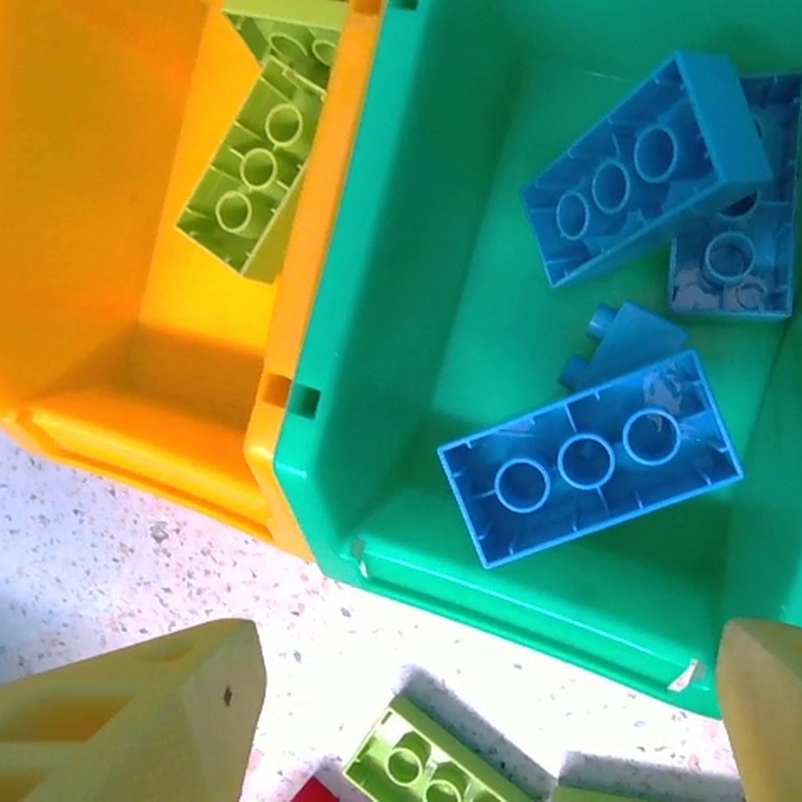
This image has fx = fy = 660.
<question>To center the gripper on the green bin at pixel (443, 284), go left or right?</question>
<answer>left</answer>
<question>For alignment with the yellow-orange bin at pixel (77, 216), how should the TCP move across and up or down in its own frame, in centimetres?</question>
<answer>left 13.1 / up 3.5</answer>
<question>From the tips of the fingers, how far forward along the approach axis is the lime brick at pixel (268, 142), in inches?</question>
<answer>6.3</answer>
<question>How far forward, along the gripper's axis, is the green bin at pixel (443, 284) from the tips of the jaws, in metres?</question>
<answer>0.120</answer>
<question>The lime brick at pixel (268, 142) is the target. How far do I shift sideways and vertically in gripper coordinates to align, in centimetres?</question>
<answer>left 7.1 / up 5.6</answer>
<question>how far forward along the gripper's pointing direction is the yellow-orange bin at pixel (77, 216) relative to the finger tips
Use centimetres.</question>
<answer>14.6</answer>
